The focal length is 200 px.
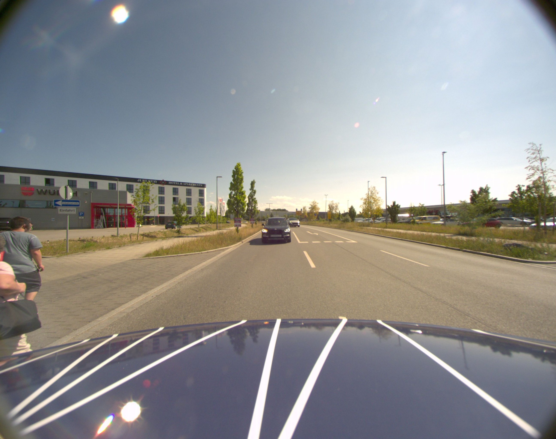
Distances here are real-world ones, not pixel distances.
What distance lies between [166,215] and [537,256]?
73.9 meters

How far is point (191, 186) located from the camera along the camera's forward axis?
223 ft

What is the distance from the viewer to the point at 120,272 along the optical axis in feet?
20.5

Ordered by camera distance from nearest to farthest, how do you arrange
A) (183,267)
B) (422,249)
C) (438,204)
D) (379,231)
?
(183,267) → (422,249) → (379,231) → (438,204)

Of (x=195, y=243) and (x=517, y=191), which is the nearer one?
(x=195, y=243)

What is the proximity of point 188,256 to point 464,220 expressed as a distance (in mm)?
20740

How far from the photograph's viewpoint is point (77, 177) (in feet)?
174

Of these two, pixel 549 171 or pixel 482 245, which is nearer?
pixel 482 245

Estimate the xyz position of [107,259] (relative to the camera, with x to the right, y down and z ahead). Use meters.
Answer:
(-7.11, 1.55, 8.10)

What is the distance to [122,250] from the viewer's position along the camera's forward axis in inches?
399

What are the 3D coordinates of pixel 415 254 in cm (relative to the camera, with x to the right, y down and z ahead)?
(608, 148, 869)

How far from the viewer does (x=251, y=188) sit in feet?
95.1

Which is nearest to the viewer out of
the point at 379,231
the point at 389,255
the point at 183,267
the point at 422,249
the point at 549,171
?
the point at 183,267

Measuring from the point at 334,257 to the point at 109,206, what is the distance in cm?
4375

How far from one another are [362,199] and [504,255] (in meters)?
28.8

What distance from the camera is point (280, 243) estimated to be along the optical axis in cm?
1292

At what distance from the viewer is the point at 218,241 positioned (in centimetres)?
1178

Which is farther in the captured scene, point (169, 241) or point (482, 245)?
point (169, 241)

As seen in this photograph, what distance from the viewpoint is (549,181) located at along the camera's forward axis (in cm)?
1222

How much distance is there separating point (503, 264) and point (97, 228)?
4768 centimetres

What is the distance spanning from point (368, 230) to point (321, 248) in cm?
1562

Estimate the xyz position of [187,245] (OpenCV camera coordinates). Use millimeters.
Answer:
(-5148, 1333, 10973)

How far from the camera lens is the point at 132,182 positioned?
59393 millimetres
